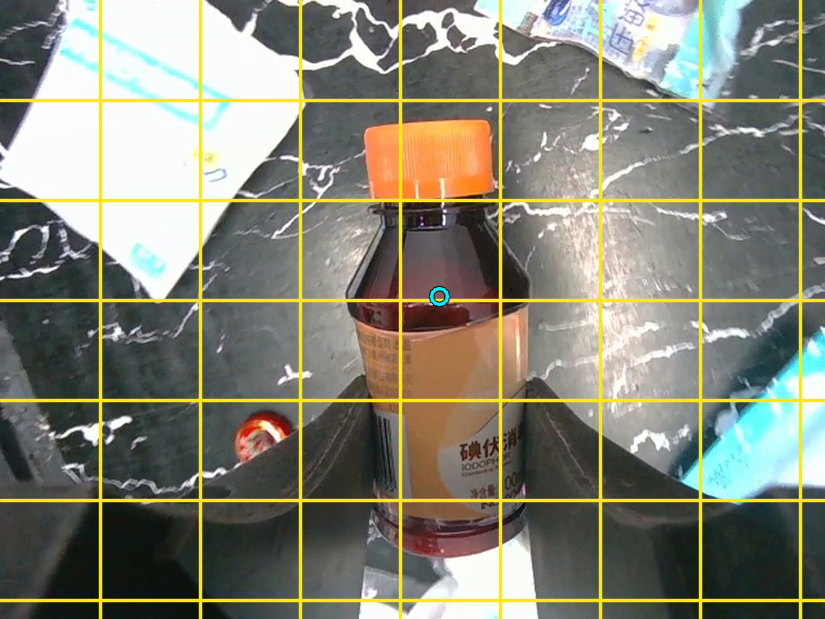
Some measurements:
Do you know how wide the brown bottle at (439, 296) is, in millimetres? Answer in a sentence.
For the brown bottle at (439, 296), the width is 38mm.
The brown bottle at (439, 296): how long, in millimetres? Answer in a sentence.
Lengthwise, the brown bottle at (439, 296) comes in at around 98mm.
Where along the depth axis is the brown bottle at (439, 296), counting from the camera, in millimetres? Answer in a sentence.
From the lens, the brown bottle at (439, 296) is about 116mm away.
